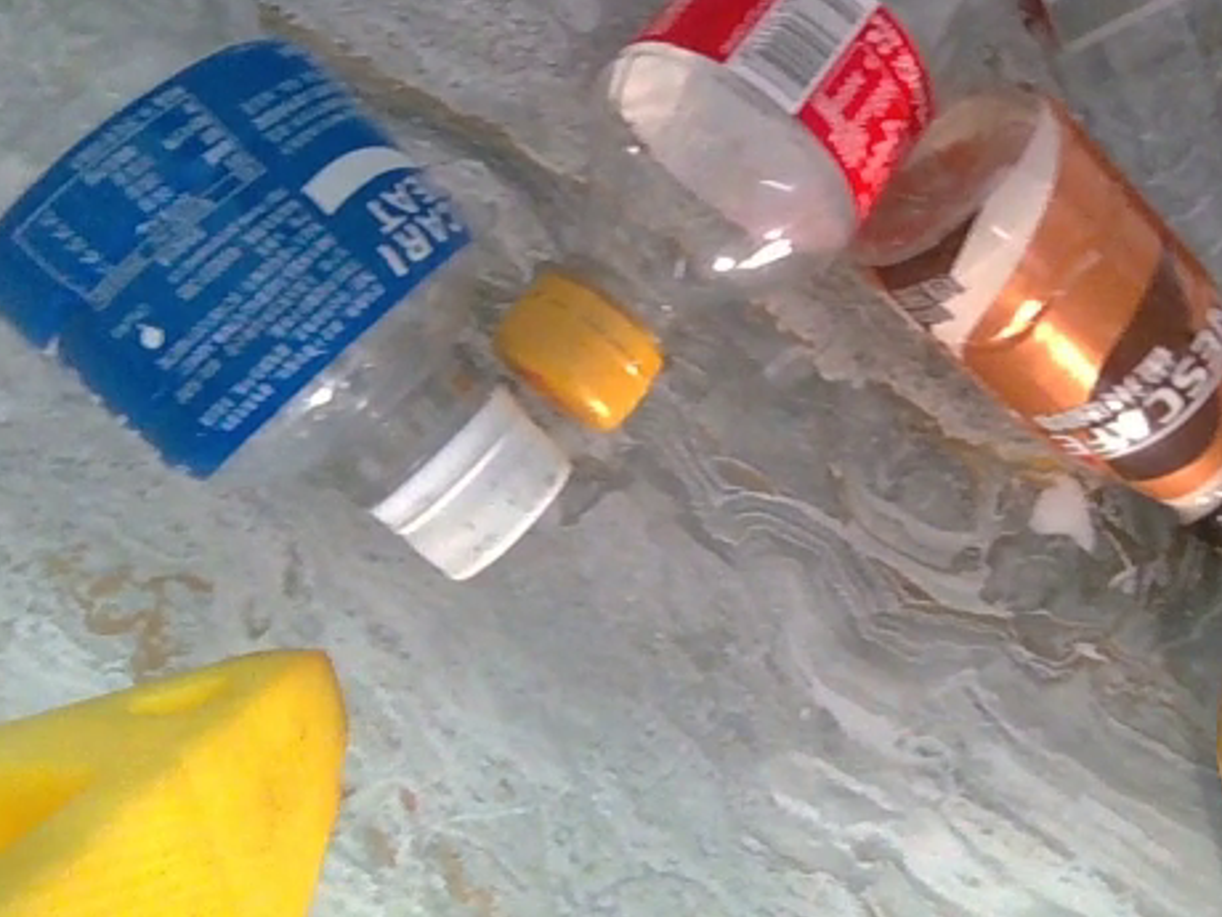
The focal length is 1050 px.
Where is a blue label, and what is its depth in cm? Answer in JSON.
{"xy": [237, 224], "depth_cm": 15.0}
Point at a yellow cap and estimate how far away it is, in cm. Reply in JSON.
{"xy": [564, 338], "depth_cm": 18.9}
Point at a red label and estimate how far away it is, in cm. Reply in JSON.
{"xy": [763, 6], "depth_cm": 19.7}
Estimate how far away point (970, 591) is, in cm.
26.5
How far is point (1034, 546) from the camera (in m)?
0.275
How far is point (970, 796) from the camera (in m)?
0.258
